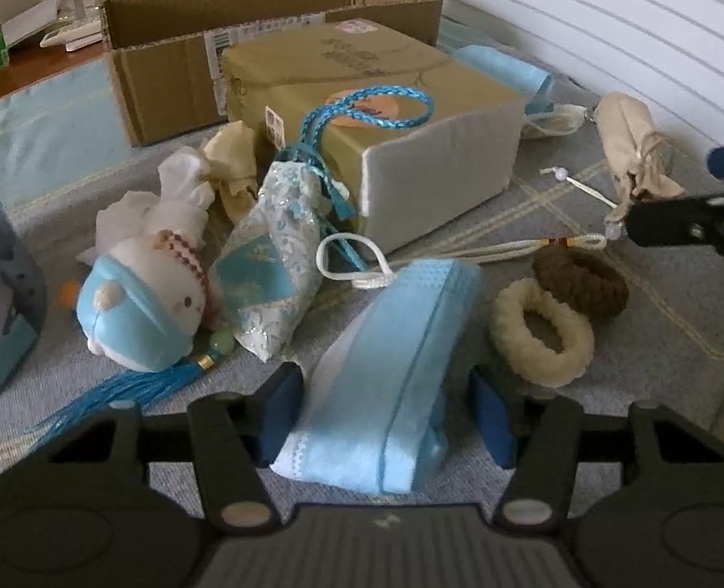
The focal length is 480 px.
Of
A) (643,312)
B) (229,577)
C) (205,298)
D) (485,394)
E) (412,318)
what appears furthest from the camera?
(643,312)

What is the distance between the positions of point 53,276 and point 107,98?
0.615 ft

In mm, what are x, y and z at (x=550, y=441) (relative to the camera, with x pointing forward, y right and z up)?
(80, 34, -27)

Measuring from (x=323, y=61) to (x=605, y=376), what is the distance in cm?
18.7

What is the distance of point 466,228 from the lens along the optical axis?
22.2 centimetres

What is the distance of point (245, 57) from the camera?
214mm

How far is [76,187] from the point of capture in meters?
0.244

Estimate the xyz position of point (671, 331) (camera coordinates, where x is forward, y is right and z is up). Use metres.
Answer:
(0.182, 0.138, -0.019)

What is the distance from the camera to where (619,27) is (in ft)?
0.964

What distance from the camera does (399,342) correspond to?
13.7 cm

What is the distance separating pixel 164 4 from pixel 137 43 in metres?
0.038

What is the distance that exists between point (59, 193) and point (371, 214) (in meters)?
0.197

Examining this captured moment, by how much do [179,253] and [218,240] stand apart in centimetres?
6.0

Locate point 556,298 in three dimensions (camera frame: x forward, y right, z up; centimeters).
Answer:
(17.5, 7.5, -0.2)

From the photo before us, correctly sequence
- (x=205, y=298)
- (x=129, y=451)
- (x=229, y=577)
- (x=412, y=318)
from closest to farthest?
(x=229, y=577)
(x=129, y=451)
(x=412, y=318)
(x=205, y=298)

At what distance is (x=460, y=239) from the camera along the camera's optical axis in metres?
0.218

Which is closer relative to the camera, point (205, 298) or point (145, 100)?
point (205, 298)

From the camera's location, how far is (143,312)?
144 mm

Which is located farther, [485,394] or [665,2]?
[665,2]

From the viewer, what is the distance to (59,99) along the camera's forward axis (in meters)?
0.319

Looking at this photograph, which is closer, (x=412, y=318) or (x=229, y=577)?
(x=229, y=577)

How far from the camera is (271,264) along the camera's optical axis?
7.09 inches

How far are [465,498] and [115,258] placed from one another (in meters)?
0.140
